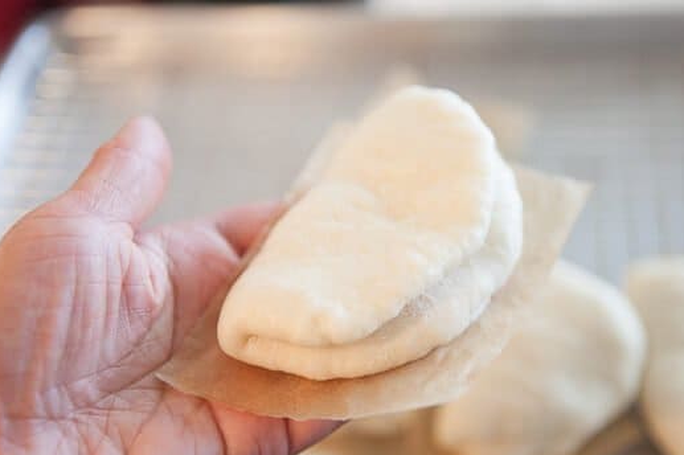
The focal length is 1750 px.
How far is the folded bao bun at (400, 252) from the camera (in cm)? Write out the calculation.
Endpoints: (460, 96), (236, 409)
Physical span ≈ 10.5 cm
Span in the image = √((460 − 236)² + (409 − 96)²) = 385 px
Distance = focal length × physical span ÷ span in the image = 1750 × 10.5 ÷ 385 = 47.7 cm
